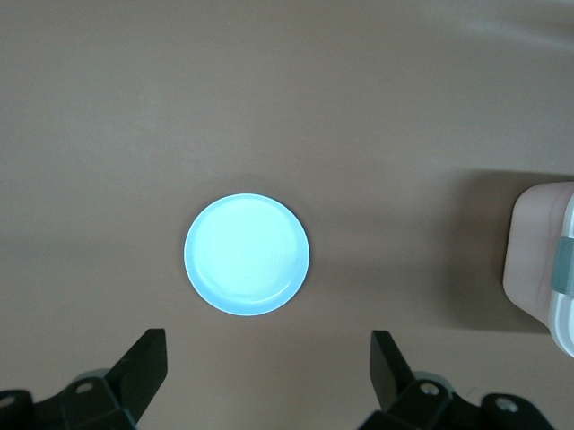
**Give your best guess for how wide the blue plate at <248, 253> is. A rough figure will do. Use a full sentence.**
The blue plate at <248, 253> is approximately 7 in in width.

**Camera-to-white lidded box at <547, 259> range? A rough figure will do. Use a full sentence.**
The depth of the white lidded box at <547, 259> is 17 in.

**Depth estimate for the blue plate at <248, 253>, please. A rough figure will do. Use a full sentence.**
The estimated depth of the blue plate at <248, 253> from the camera is 21 in.

